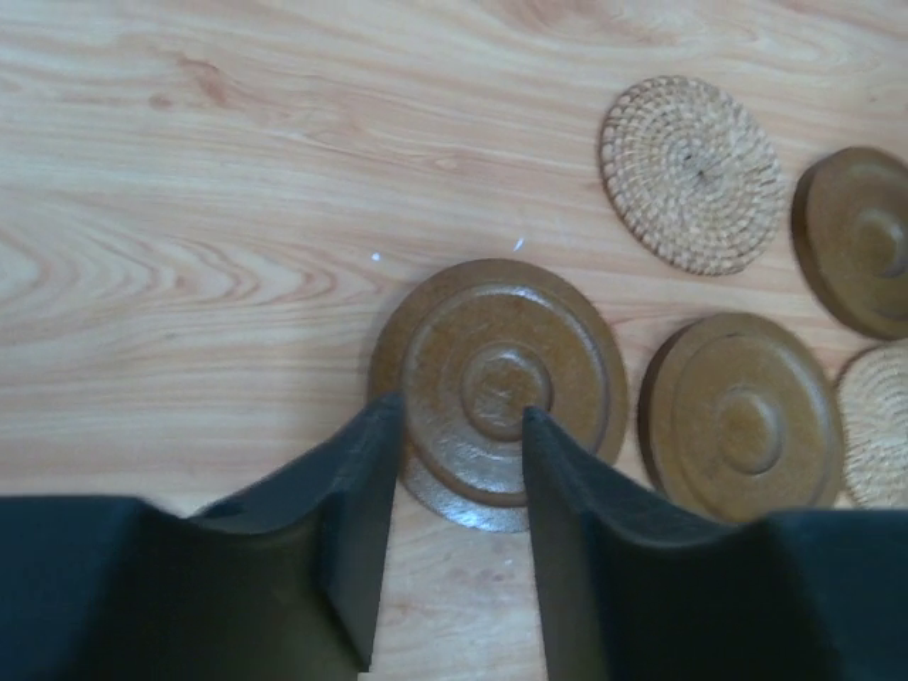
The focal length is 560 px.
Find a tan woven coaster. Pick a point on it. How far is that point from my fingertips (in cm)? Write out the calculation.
Where the fingertips would meet: at (459, 414), depth ≈ 14.9 cm
Tan woven coaster: at (691, 170), depth ≈ 28.1 cm
Forward = object depth - fingertip depth = 28.1 - 14.9 = 13.2 cm
Right of the fingertips ≈ 11.8 cm
Down from the fingertips ≈ -10.8 cm
Distance = sqrt(forward^2 + right^2 + down^2) = sqrt(13.2^2 + 11.8^2 + (-10.8)^2) = 20.7 cm
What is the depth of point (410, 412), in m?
0.211
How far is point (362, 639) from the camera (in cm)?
9.7
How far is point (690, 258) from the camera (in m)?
0.270
